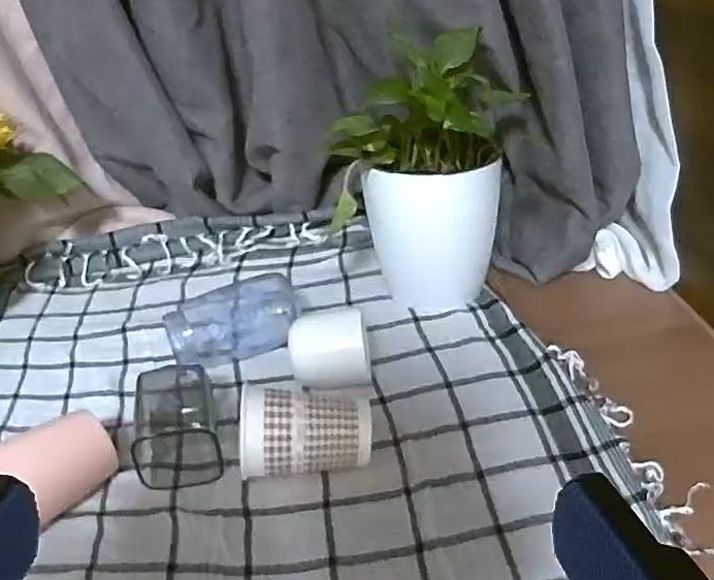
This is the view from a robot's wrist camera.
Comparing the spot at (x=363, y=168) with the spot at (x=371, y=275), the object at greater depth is the spot at (x=371, y=275).
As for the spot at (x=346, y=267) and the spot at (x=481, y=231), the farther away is the spot at (x=346, y=267).
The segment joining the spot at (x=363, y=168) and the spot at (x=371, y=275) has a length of 16 cm.
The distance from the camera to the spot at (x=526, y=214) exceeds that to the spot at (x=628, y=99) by 10 cm.
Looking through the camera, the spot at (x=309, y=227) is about 77 cm away.
